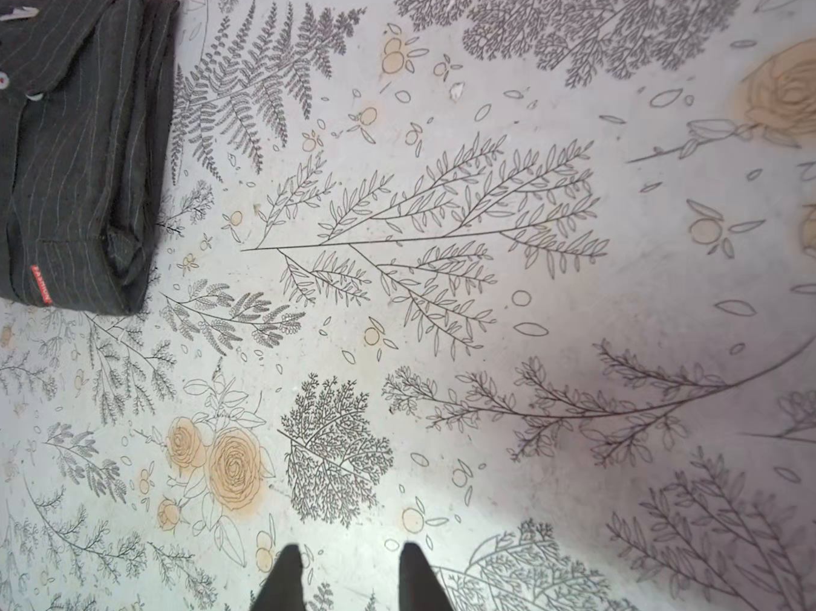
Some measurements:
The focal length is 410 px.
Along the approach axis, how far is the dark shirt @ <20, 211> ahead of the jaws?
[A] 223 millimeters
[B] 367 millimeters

[A] 223 millimeters

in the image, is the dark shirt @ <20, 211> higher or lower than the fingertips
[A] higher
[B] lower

[A] higher

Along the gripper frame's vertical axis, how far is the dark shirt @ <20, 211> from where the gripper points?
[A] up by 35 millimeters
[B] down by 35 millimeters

[A] up by 35 millimeters

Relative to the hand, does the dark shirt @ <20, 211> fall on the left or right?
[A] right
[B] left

[B] left

